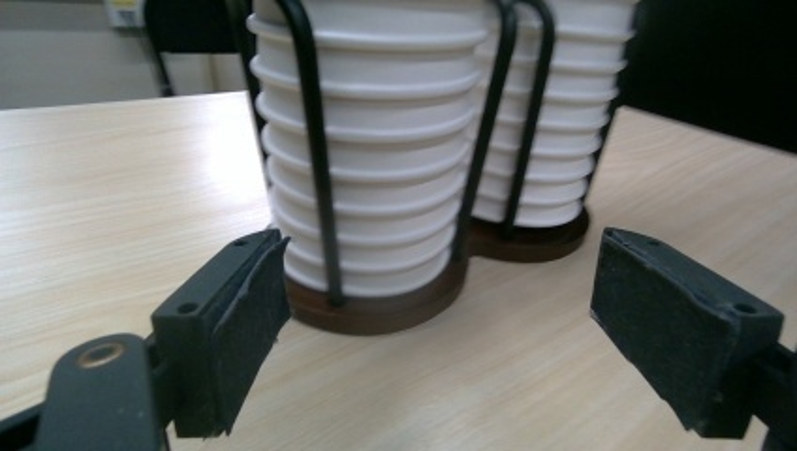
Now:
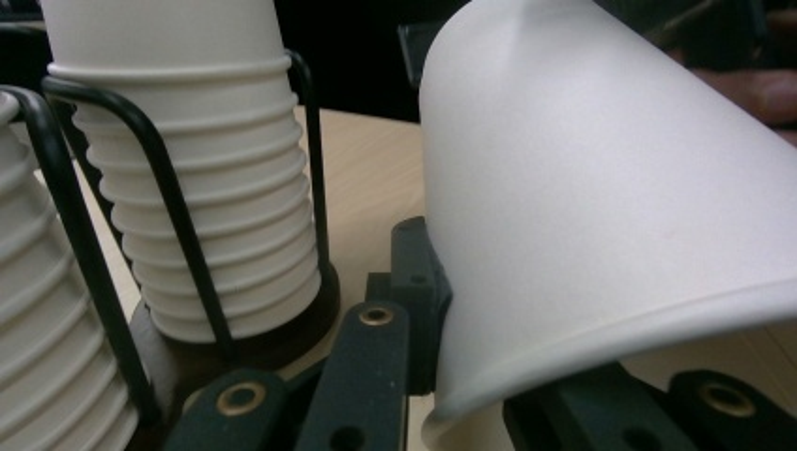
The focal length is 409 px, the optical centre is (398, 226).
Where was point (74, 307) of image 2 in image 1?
[464, 145]
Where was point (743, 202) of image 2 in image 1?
out of view
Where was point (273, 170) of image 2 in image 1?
[602, 89]
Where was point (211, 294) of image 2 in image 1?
[521, 179]
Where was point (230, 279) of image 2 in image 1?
[537, 170]
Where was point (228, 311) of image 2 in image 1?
[523, 198]
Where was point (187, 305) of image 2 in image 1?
[491, 184]
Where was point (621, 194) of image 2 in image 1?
out of view
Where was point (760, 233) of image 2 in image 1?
out of view
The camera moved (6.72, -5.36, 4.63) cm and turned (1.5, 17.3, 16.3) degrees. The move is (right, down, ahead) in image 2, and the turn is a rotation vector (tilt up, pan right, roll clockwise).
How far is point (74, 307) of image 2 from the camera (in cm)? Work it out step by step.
Match in image 1: (464, 145)
Lens distortion: small
With the camera's turn undone = (464, 145) rotated by (-1.5, -17.3, -16.3) degrees = (317, 158)
Parallax in x = 317 - 74 = 243 px
Pixels from centre = 317 - 398 = -81 px
Depth = (focal length × move right - pixels from centre × move ahead) / parallax = (409 × 6.72 - (-81) × 4.63) / 243 = (2748.48 - (-375.03)) / 243 = 3123.51 / 243 = 12.9 cm
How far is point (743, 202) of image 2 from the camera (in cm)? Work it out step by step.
Match in image 1: out of view, so can't triangulate
Estimated depth ≈ 5.8 cm
